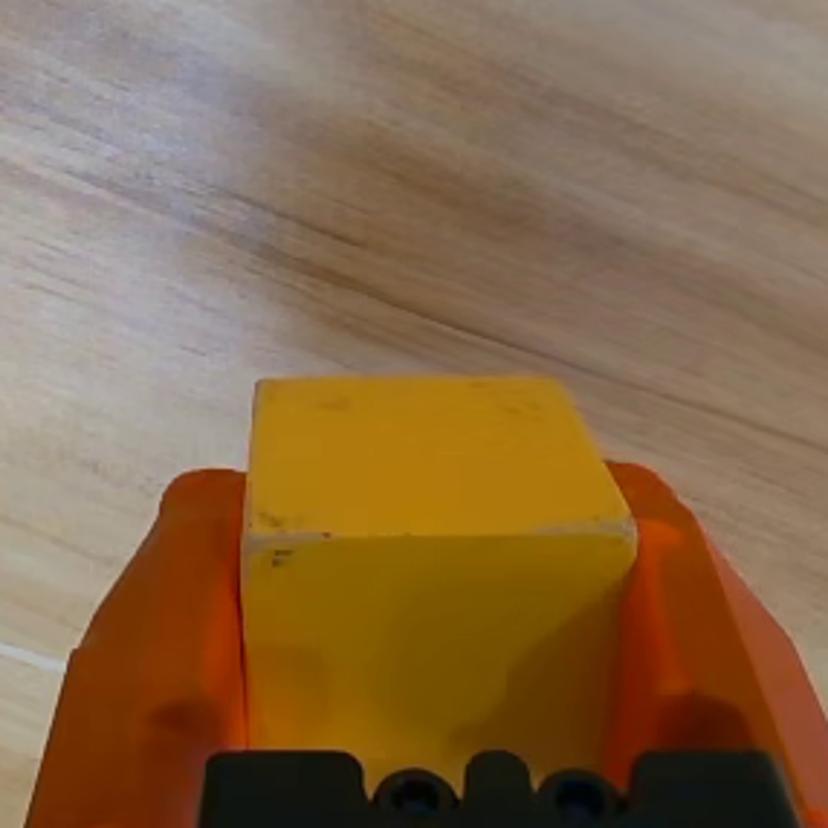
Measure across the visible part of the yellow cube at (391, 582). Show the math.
Real size: about 4.0 cm
Edges: (243, 584), (623, 579)
Apparent size = sqrt((623 - 243)^2 + (584 - 579)^2) = 380 px
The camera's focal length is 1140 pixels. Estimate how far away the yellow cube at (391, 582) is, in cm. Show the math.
Distance = focal length * real size / apparent size = 1140 * 4.0 / 380 = 12.0 cm
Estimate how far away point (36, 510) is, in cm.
21.6
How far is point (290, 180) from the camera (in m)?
0.192
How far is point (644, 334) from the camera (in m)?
0.206
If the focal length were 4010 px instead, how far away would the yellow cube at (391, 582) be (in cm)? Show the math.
Distance = focal length * real size / apparent size = 4010 * 4.0 / 380 = 42.2 cm
